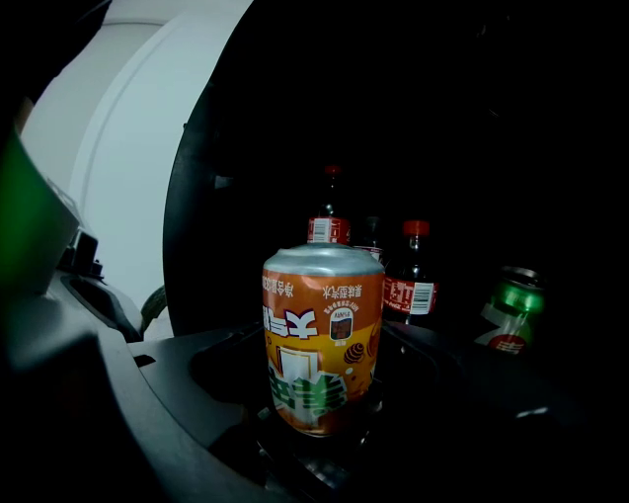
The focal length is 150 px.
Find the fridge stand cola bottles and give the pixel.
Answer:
(330, 228)

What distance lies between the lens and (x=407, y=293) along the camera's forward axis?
5.08 inches

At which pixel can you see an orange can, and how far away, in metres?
[321, 338], 0.053 metres

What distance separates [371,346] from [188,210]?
0.665 ft

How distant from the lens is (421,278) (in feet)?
0.407

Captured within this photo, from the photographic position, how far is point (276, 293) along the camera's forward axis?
60 mm

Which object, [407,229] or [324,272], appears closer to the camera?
[324,272]

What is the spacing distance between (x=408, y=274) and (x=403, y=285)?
0.039ft

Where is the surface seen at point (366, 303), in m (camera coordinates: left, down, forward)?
(-0.022, 0.022, 0.058)

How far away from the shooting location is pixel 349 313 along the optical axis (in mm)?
55

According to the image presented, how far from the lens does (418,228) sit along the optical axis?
0.431ft

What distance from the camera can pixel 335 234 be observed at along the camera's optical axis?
17.8 cm

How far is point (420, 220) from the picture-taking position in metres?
0.131

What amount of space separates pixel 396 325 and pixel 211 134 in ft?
0.816

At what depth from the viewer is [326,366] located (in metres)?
0.054

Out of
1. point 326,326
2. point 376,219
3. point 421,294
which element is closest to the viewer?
point 326,326

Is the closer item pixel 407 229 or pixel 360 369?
pixel 360 369

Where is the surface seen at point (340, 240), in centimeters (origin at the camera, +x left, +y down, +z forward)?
(-3.1, -1.3, 18.0)

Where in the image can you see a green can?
(512,311)

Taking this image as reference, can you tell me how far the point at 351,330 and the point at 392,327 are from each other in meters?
0.032
